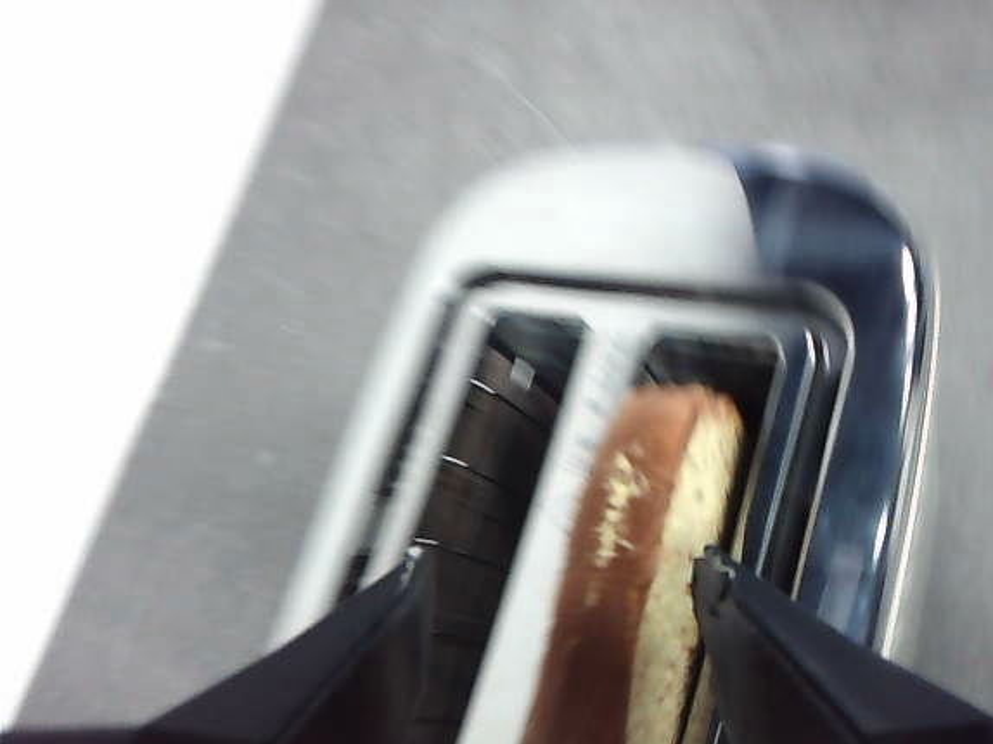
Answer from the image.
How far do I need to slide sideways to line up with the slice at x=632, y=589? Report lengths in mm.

13 mm to the right

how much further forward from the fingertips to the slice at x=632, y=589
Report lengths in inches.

0.7 in

